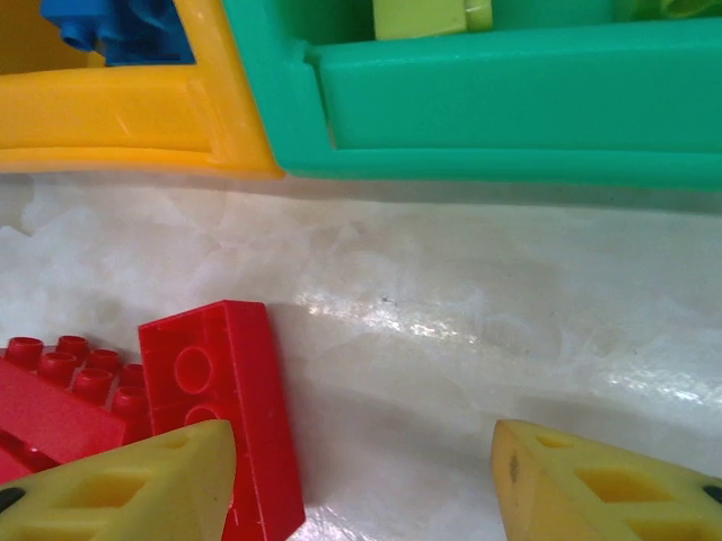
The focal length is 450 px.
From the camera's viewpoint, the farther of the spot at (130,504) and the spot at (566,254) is the spot at (566,254).
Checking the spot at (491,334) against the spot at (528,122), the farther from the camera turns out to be the spot at (491,334).
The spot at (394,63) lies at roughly 8 centimeters from the camera.
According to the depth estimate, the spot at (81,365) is 15 centimeters from the camera.
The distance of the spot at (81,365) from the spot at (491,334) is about 14 centimeters.
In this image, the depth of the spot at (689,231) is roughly 10 centimeters.
